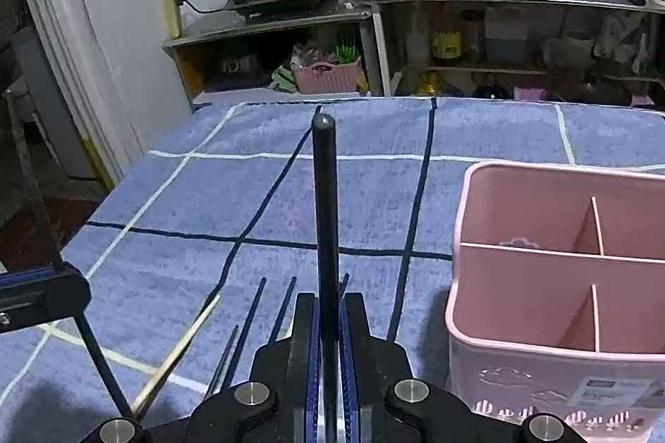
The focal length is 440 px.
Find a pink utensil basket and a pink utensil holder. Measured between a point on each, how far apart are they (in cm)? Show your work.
Pink utensil basket: at (583, 310), depth ~ 18.9 cm
Pink utensil holder: at (321, 77), depth ~ 132.1 cm
Difference in the image plane ~ 46.2 cm
Depth difference = 132.1 - 18.9 = 113.2 cm
Total distance = sqrt(difference in the image plane**2 + depth difference**2) = sqrt(46.2**2 + 113.2**2) = 122.3 cm
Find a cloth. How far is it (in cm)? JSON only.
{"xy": [215, 208], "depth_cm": 47.6}
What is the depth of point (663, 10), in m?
0.812
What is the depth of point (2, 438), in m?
0.264
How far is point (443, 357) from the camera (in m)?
0.282
